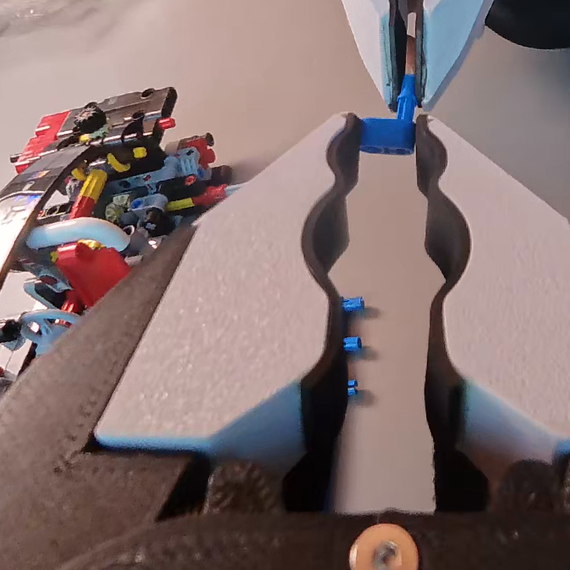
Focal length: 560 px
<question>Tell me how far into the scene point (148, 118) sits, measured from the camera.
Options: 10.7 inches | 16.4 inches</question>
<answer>10.7 inches</answer>
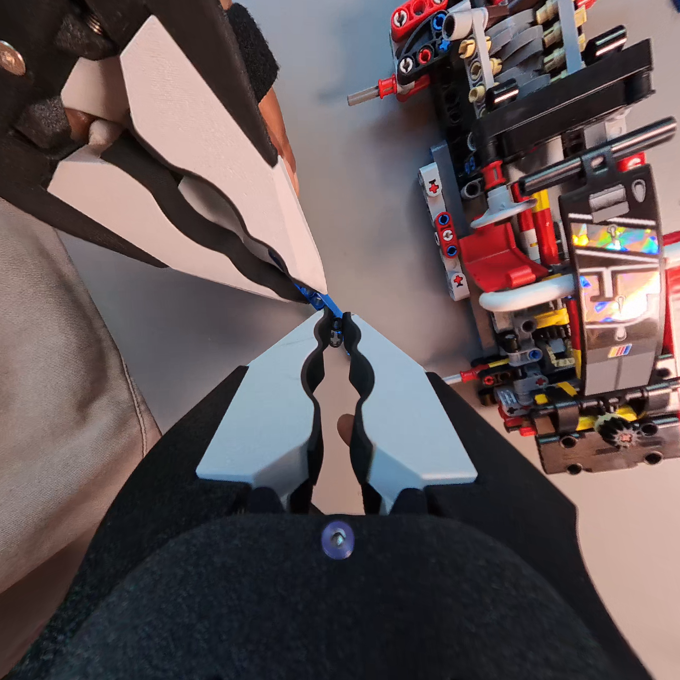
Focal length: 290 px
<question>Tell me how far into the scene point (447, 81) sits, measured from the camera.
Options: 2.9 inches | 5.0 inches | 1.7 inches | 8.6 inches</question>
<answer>5.0 inches</answer>
